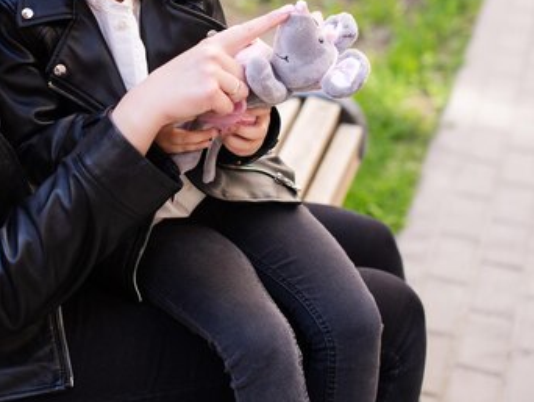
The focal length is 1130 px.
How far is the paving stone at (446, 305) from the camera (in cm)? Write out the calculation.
Edges: (442, 279), (443, 333)
True span ~ 15.8 cm
Span in pixels = sqrt((443 - 442)**2 + (333 - 279)**2) = 54 px
Depth = focal length * true span / span in pixels = 1130 * 15.8 / 54 = 330.6 cm
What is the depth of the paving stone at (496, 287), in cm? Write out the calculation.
Edges: (472, 296), (520, 296)
True span ~ 14.5 cm
Span in pixels = 520 - 472 = 48 px
Depth = focal length * true span / span in pixels = 1130 * 14.5 / 48 = 341.4 cm
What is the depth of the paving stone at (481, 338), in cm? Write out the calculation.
Edges: (491, 312), (481, 370)
True span ~ 16.5 cm
Span in pixels = sqrt((491 - 481)**2 + (370 - 312)**2) = 59 px
Depth = focal length * true span / span in pixels = 1130 * 16.5 / 59 = 316.0 cm
